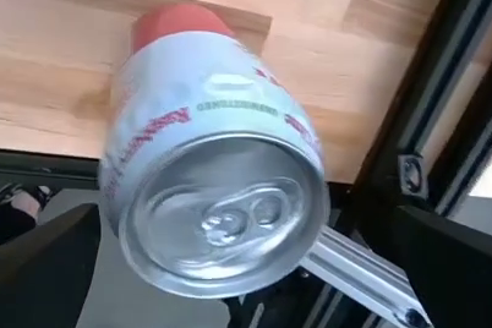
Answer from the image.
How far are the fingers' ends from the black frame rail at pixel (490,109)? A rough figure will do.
About 8 in from the black frame rail at pixel (490,109).

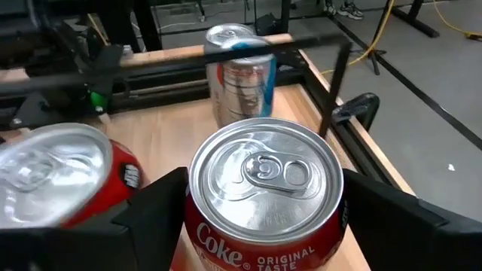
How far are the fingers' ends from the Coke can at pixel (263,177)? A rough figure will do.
About 1 in from the Coke can at pixel (263,177).

